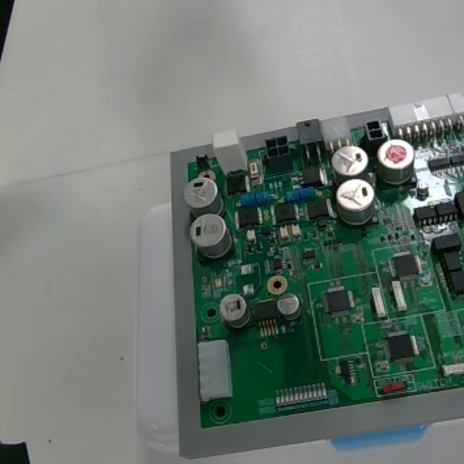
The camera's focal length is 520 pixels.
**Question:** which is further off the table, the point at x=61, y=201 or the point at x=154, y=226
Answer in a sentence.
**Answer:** The point at x=154, y=226 is higher.

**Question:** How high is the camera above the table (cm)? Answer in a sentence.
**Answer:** The camera is at 36.1 centimeters.

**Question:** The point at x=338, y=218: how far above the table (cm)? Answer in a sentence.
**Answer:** It's 13.7 centimeters up.

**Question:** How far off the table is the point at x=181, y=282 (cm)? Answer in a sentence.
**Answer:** It's 13.6 centimeters up.

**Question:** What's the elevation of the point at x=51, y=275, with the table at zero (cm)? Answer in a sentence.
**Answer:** It's 0.0 centimeters up.

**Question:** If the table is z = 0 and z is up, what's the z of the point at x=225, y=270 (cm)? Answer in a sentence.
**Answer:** Its height is 13.5 centimeters.

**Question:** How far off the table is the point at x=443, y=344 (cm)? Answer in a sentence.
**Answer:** It's 13.4 centimeters up.

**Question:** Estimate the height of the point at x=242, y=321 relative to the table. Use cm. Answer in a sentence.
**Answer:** It's 14.0 centimeters up.

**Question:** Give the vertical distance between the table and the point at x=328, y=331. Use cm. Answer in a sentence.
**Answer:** It's 13.4 centimeters up.

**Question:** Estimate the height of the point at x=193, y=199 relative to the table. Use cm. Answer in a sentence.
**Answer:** Its height is 15.1 centimeters.

